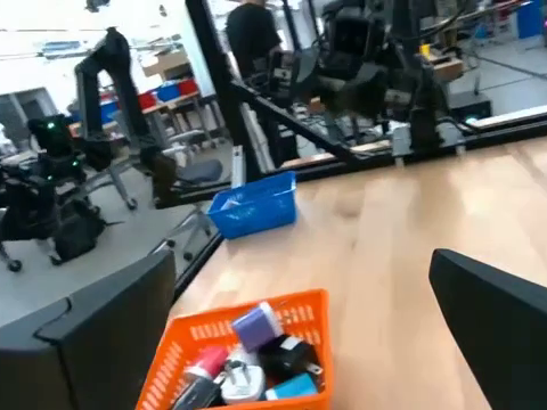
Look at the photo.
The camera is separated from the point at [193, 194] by 0.897 m.
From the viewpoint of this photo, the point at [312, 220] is 0.591 m away.
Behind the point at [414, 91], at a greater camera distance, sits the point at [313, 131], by 0.322 m.
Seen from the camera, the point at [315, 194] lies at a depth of 0.696 m.
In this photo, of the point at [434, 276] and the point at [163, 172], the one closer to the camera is the point at [434, 276].
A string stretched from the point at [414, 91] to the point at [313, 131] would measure 0.332 m.
